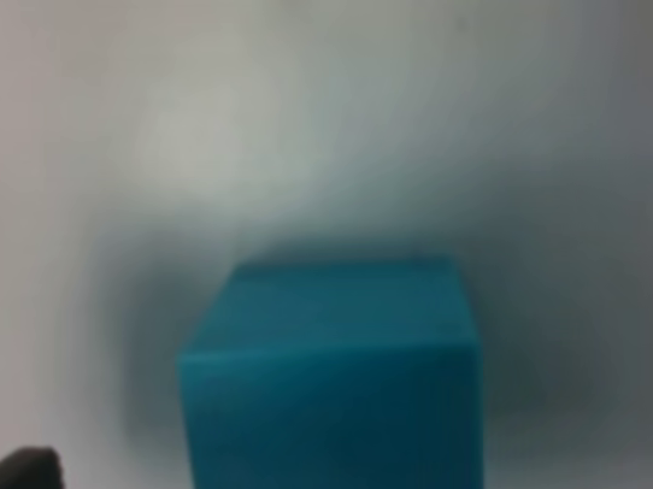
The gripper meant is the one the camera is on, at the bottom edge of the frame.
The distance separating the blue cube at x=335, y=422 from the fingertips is 2.2 cm.
